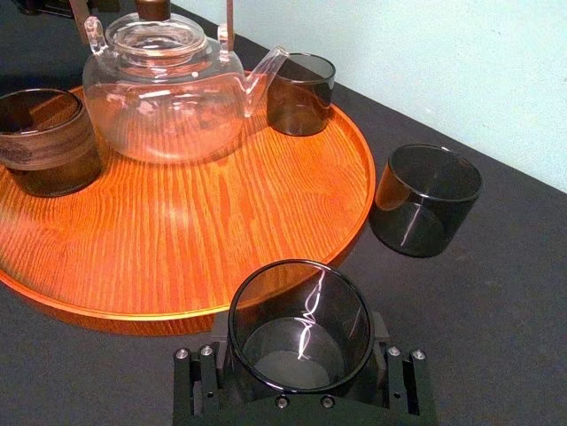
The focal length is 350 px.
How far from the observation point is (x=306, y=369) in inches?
7.29

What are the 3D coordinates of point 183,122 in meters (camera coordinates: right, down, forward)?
(-0.083, -0.079, 0.285)

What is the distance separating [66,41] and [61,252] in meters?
0.43

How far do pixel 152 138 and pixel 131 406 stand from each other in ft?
0.65

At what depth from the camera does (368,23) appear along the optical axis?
1.343ft

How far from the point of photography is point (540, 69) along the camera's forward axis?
313 millimetres

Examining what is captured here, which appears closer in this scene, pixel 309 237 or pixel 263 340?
pixel 263 340

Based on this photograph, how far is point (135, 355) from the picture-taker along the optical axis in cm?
19.7

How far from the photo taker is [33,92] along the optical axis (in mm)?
275

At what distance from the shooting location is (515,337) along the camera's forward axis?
22.1 cm

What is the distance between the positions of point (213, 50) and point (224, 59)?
0.01 meters

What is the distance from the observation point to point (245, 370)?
154mm

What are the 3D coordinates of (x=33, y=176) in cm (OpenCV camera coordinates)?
(-18.5, -3.1, 25.3)

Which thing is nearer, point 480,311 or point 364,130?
point 480,311

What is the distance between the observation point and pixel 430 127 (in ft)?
1.32

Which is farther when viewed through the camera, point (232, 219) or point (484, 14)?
point (484, 14)

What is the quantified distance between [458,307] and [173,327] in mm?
185

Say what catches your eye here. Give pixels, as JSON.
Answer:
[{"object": "glass", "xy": [299, 330]}]
